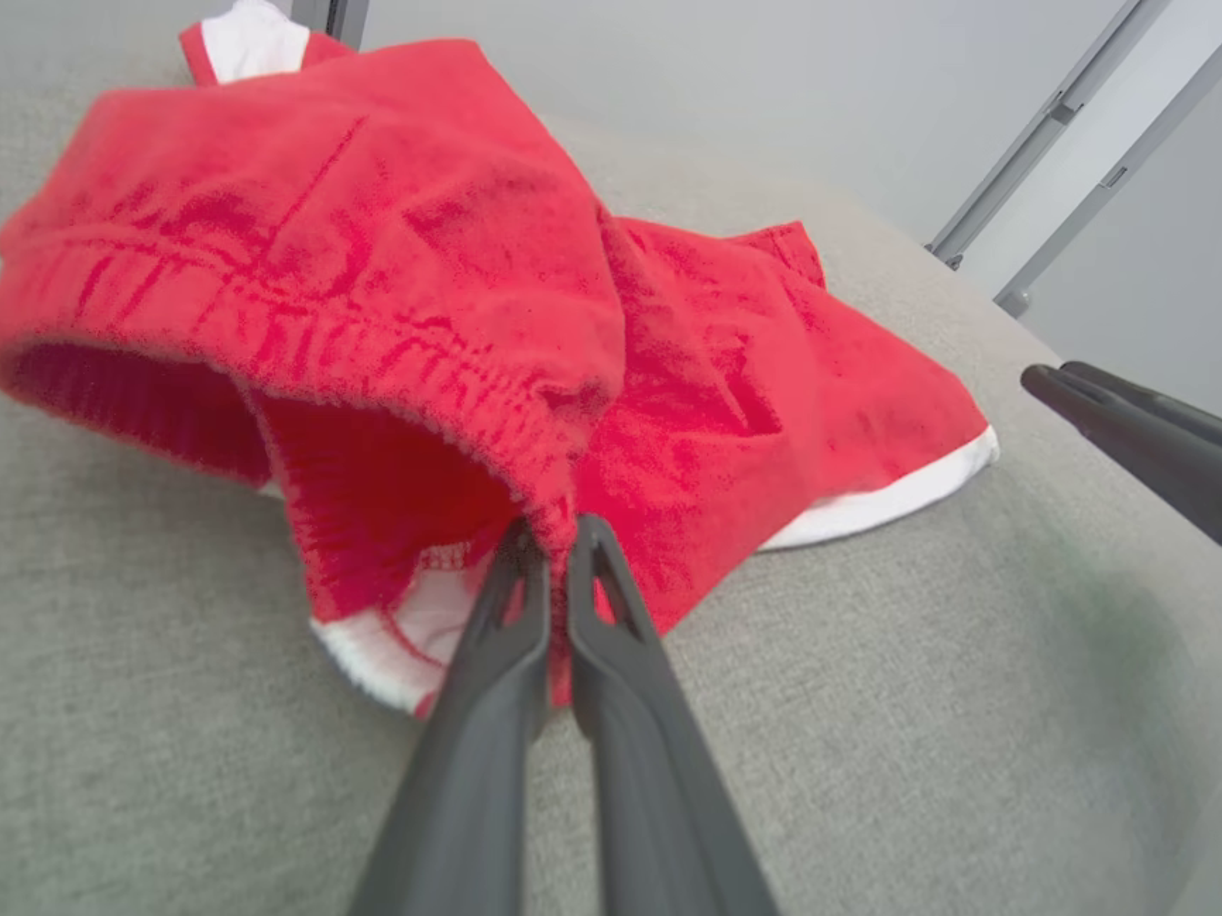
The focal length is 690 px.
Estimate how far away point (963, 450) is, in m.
0.273
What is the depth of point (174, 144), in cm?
9.7
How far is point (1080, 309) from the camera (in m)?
1.057
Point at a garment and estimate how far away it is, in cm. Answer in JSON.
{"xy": [354, 371], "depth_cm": 8.9}
